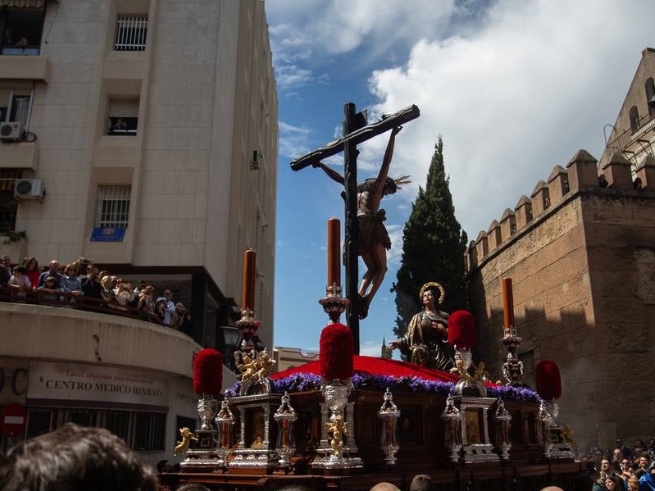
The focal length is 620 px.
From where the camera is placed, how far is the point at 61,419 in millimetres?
17705

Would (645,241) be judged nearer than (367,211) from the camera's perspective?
No

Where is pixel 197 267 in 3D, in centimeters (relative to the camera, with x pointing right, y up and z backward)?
(-449, -80, -2207)

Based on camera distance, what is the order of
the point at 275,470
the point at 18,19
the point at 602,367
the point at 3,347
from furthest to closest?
the point at 18,19
the point at 602,367
the point at 3,347
the point at 275,470

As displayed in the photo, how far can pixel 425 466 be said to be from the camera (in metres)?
9.05

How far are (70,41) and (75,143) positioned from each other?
423 centimetres

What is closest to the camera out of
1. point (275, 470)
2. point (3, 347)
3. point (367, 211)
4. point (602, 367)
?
point (275, 470)

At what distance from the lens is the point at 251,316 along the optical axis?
10.4 m

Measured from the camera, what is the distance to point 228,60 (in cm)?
2653

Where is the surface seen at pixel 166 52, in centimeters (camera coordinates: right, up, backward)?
(-606, 727, -2426)

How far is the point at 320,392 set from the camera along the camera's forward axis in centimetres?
911

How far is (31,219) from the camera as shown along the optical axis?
22.6 metres

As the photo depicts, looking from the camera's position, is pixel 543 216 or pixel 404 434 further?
pixel 543 216

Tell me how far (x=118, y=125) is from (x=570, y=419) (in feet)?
67.4

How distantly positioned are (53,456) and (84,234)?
2212 cm

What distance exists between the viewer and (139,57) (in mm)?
24121

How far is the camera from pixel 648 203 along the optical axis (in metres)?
24.0

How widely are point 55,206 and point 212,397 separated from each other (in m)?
14.3

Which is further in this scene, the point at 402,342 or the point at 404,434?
the point at 402,342

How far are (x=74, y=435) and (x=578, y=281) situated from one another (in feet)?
79.3

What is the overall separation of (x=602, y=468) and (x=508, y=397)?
4.90 meters

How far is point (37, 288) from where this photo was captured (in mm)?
17334

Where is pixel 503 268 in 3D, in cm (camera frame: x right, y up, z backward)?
(868, -114, -2985)
